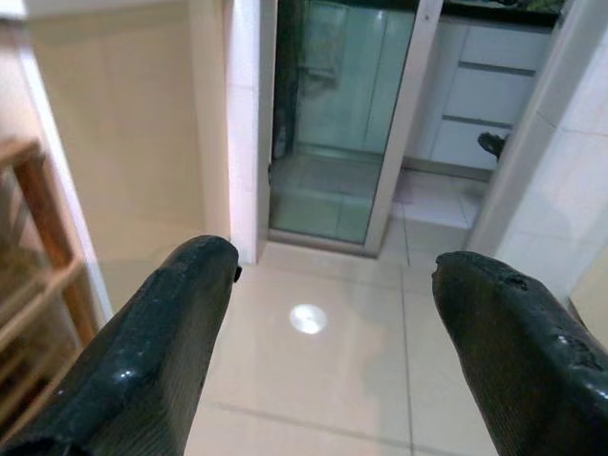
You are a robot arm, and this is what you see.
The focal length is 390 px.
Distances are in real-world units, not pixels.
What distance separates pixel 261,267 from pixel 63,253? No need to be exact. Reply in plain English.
The Euclidean distance from pixel 261,267 to pixel 63,253 measures 69 cm.
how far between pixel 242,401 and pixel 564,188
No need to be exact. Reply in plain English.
The direct distance between pixel 242,401 and pixel 564,188 works out to 89 cm.
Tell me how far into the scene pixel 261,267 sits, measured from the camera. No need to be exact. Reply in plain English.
The photo places pixel 261,267 at a depth of 120 cm.
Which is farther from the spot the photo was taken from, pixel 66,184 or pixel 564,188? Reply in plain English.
Seen from the camera, of pixel 66,184 and pixel 564,188 the further one is pixel 564,188.
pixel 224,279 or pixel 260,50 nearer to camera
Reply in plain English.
Between pixel 224,279 and pixel 260,50, the one closer to the camera is pixel 224,279.
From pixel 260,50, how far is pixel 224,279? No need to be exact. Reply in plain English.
distance from pixel 260,50 to pixel 224,279 is roughly 88 cm
